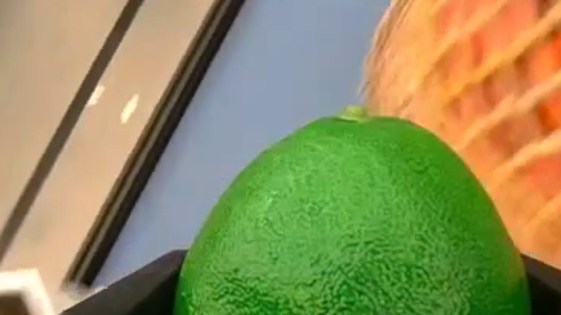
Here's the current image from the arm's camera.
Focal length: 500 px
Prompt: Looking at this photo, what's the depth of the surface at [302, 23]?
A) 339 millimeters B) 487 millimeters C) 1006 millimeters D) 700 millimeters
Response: B

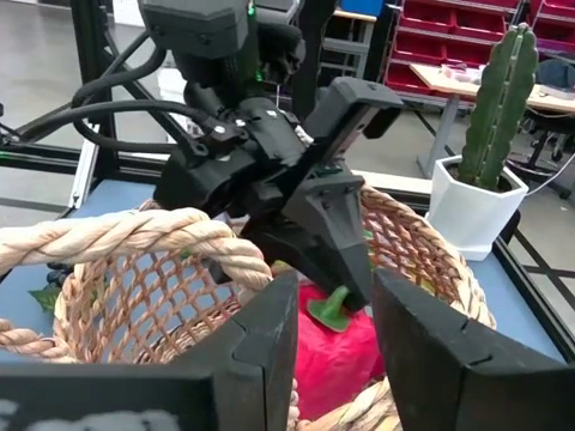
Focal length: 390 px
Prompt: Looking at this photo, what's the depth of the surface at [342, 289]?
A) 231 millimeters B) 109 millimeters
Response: A

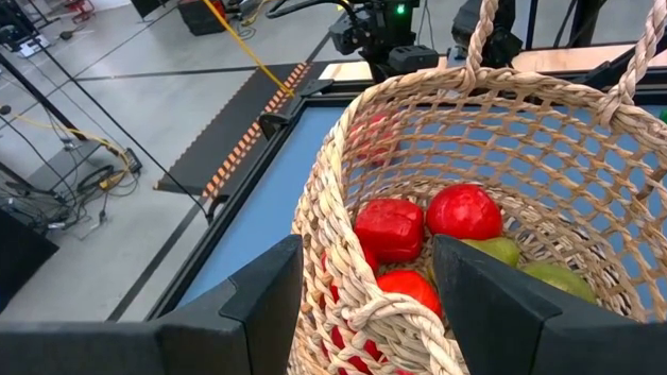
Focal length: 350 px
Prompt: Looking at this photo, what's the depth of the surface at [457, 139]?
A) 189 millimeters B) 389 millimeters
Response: B

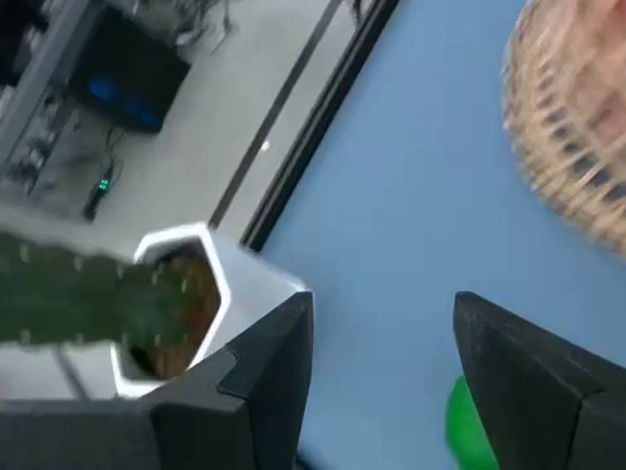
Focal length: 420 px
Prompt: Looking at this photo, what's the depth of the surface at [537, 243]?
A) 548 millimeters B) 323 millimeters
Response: B

